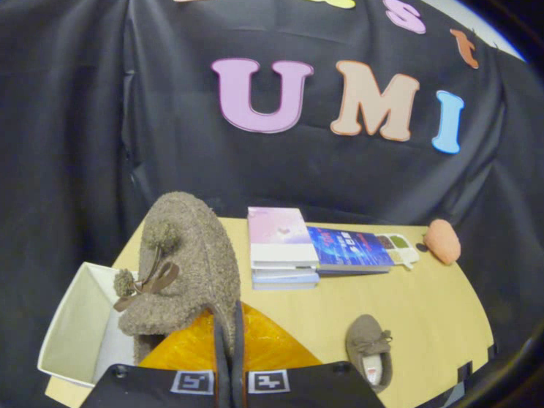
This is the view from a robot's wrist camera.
Less than 29cm between the lens and point [224, 50]?
no

Depth estimate for point [223, 105], please.
About 74.9cm.

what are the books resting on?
they're resting on a light yellow table.

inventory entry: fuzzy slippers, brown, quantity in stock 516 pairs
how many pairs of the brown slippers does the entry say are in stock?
the entry says 516 pairs are in stock.

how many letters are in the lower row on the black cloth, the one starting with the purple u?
there are three letters in that row.

From this vantage point, how far off is point [263, 44]?
Point [263, 44] sits about 63.2cm away.

Of the white storage box located at [77, 324] and the point located at [417, 309], which sits deeper in the scene?
The point located at [417, 309] sits farther back.

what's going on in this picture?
a gripper with orange fingers is holding a fuzzy brown slipper over a table with books, a white box and another shoe, with a black cloth and colorful letters behind it.

